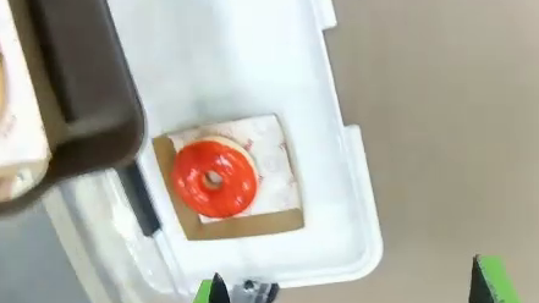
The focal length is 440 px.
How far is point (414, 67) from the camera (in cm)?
42.5
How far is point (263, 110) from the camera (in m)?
0.451
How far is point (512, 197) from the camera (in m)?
0.460
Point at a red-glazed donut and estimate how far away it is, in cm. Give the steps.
Location: (214, 172)
Endpoints: (172, 177), (257, 177)
Size in pixels = 257 - 172 = 85 px
True size ≈ 9.1 cm
Distance = focal length · true size / size in pixels = 440 · 9.1 / 85 = 47.1 cm
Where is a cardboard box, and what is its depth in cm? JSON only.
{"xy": [284, 221], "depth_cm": 47.6}
